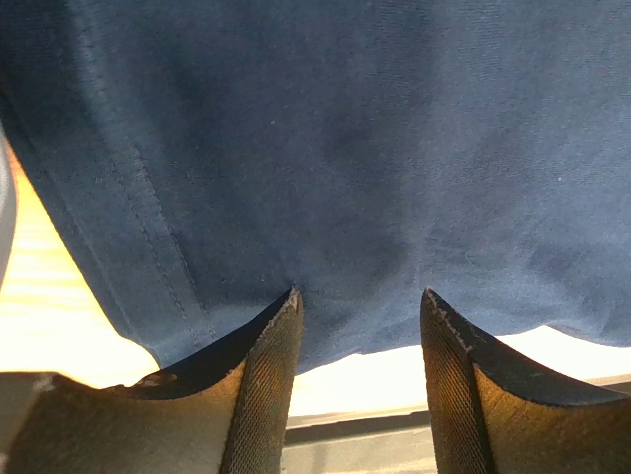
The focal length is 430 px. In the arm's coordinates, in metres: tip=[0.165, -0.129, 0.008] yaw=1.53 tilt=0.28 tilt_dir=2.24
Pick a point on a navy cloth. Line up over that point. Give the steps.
Navy cloth: at (505, 152)
Where the gripper would land: (358, 293)
Error right in the picture ≈ 0.043 m
Error up in the picture ≈ 0.050 m
Picture right, in the arm's axes = (cos(yaw), sin(yaw)) = (cos(1.53), sin(1.53)) = (0.041, 0.999)
Picture up, in the arm's axes = (-sin(yaw), cos(yaw)) = (-0.999, 0.041)
Move = error right × picture right + error up × picture up = 0.043 × (0.041, 0.999) + 0.050 × (-0.999, 0.041) = (-0.048, 0.045) m
New position = tip + move = (0.165, -0.129) + (-0.048, 0.045) = (0.117, -0.084) m
Length of the move = √((-0.048)² + 0.045²) = 0.066 m
Lined up to begin with (within 0.02 m)? 0.066 ≥ 0.02, so no
